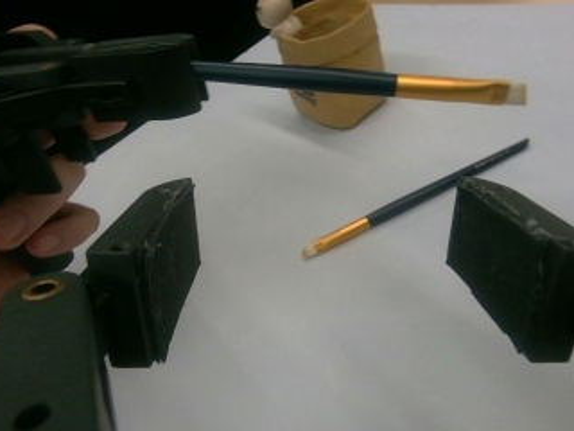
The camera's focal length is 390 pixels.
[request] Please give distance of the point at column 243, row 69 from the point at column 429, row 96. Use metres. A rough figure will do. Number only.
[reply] 0.06
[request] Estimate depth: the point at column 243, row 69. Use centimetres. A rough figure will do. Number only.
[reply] 13
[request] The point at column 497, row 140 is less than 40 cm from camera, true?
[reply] yes
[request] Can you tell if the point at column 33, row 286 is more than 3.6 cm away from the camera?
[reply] yes
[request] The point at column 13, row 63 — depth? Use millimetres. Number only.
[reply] 153
